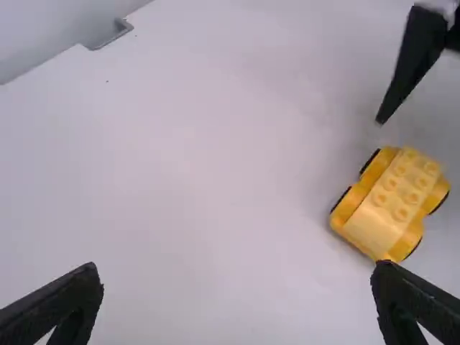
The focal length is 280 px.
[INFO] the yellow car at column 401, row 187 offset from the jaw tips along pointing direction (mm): 105
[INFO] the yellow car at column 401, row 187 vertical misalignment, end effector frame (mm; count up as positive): -23
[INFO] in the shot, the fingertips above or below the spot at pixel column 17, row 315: above
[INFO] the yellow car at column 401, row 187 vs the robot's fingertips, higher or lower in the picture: higher
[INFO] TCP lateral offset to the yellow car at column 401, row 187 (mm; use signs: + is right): 118
